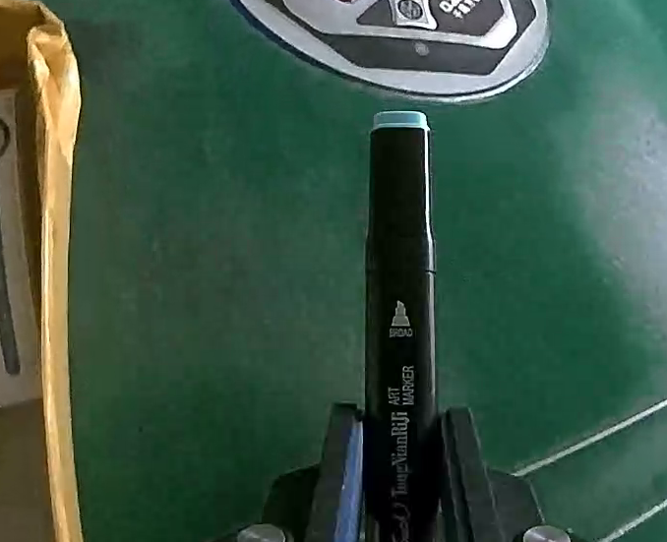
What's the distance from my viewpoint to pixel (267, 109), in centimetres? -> I'd say 24.3 cm.
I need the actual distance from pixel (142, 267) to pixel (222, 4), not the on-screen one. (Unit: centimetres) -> Around 12.8 cm.
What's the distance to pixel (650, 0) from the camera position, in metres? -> I'd say 0.361 m.
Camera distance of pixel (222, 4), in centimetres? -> 25.4 cm from the camera.
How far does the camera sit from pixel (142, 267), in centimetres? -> About 20.9 cm.
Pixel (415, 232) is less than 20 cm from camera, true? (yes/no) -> Yes
